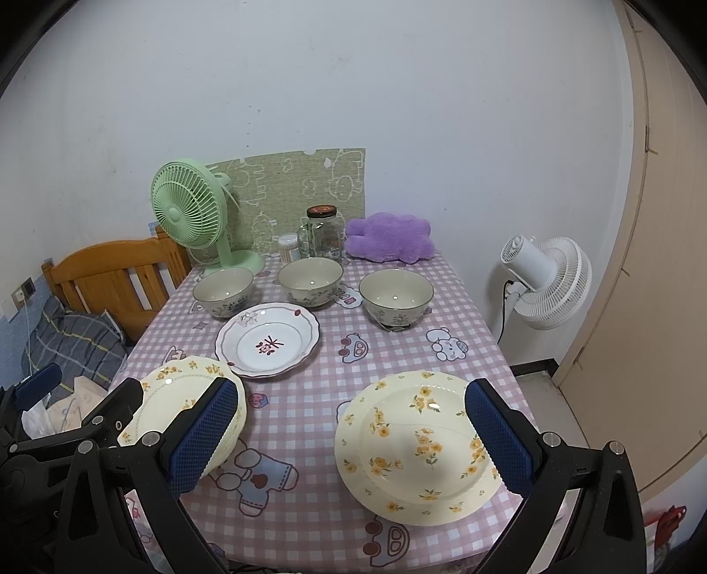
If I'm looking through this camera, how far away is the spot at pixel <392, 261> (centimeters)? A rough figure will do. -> 69 cm
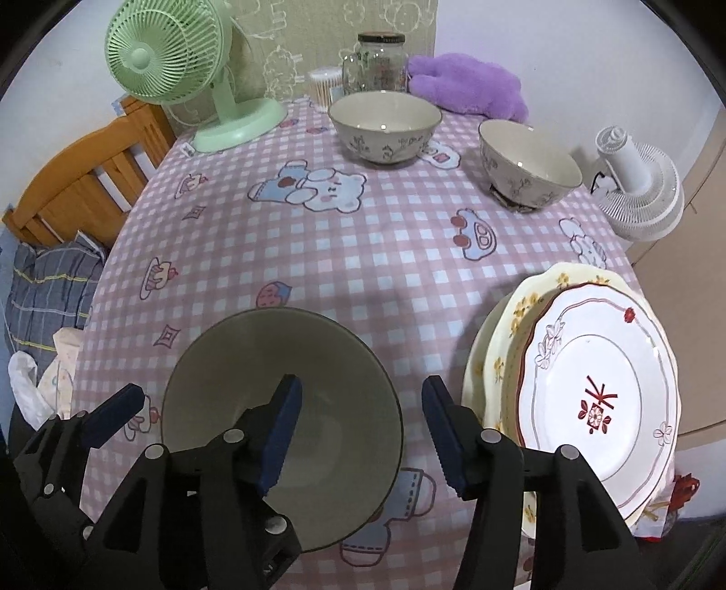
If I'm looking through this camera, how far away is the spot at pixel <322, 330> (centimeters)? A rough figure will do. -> 14 cm
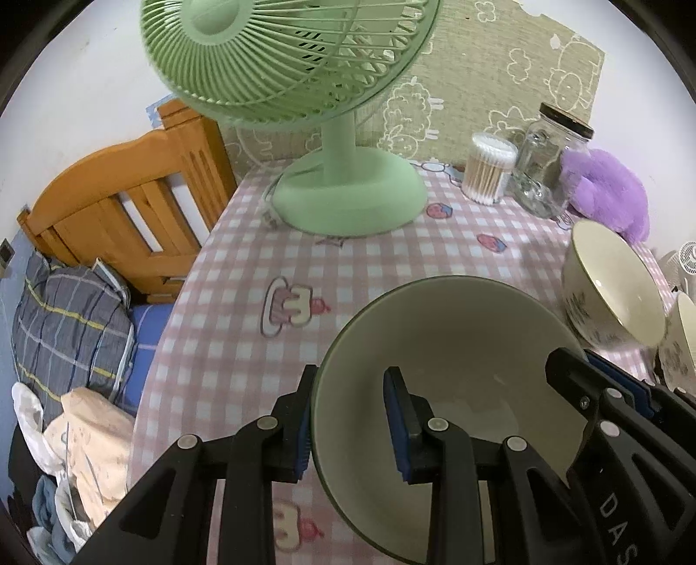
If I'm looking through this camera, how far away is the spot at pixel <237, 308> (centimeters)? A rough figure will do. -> 20 cm
